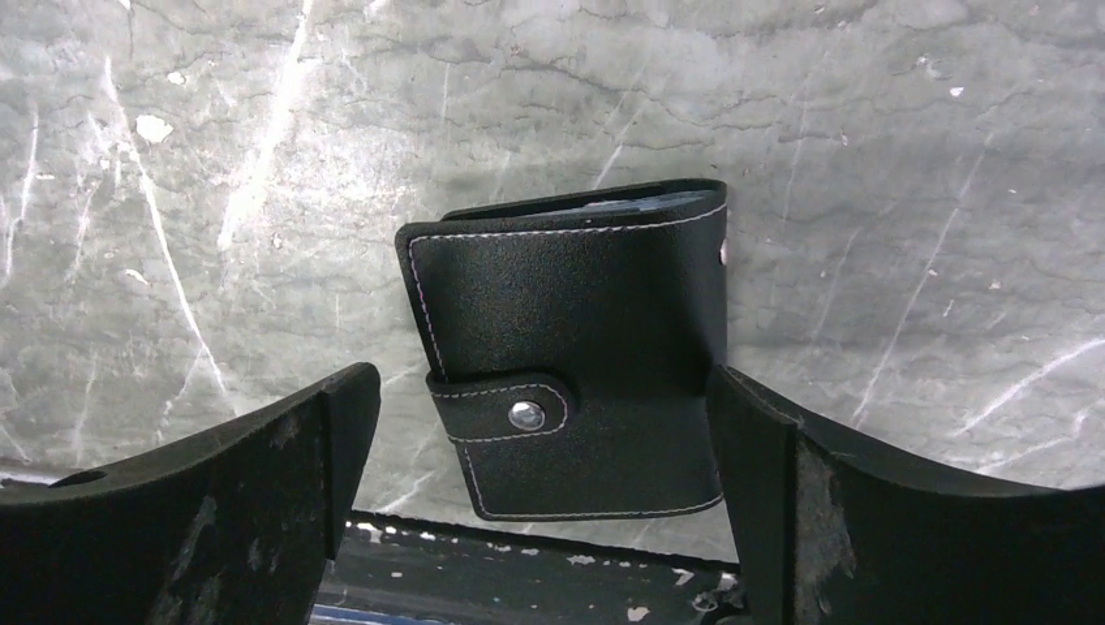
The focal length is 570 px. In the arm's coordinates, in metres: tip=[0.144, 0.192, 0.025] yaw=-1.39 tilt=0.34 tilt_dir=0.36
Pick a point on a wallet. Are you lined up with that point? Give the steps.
Wallet: at (566, 287)
Where the gripper would land: (541, 380)
Offset right in the picture ≈ 0.007 m
Offset up in the picture ≈ 0.028 m
Picture right, in the arm's axes = (cos(yaw), sin(yaw)) = (cos(-1.39), sin(-1.39)) = (0.180, -0.984)
Picture up, in the arm's axes = (-sin(yaw), cos(yaw)) = (0.984, 0.180)
Move = offset right × picture right + offset up × picture up = 0.007 × (0.180, -0.984) + 0.028 × (0.984, 0.180) = (0.029, -0.002) m
Target = tip + move = (0.144, 0.192) + (0.029, -0.002) = (0.173, 0.190) m
Length of the move = √(0.029² + (-0.002)²) = 0.029 m
Lined up (within 0.02 m)? 0.029 ≥ 0.02, so no
